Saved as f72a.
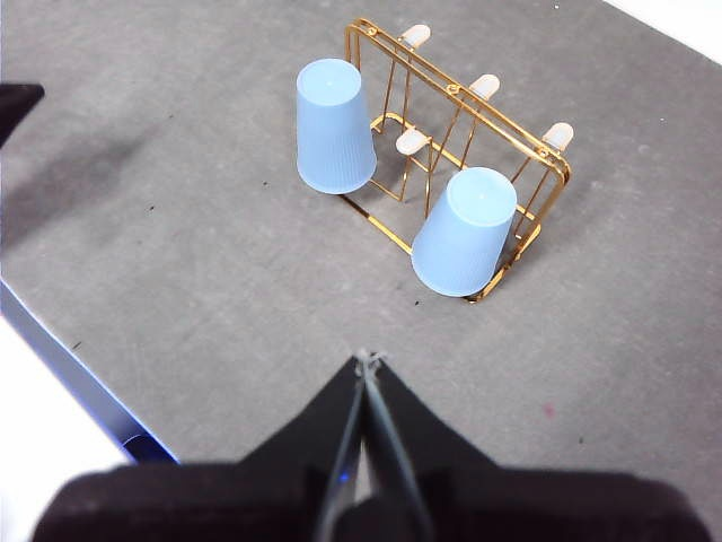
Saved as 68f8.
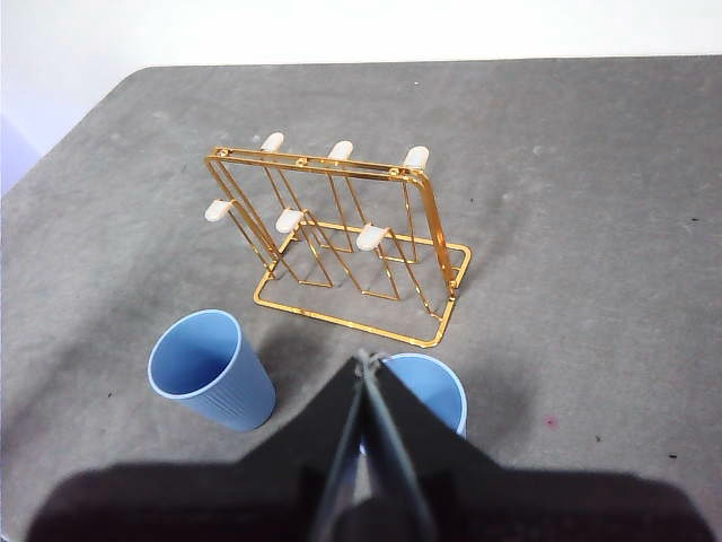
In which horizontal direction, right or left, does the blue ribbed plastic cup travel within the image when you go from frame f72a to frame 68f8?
Left.
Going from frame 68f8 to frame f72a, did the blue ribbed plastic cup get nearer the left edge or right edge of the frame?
Right edge.
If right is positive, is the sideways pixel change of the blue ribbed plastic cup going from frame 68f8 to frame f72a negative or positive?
Positive.
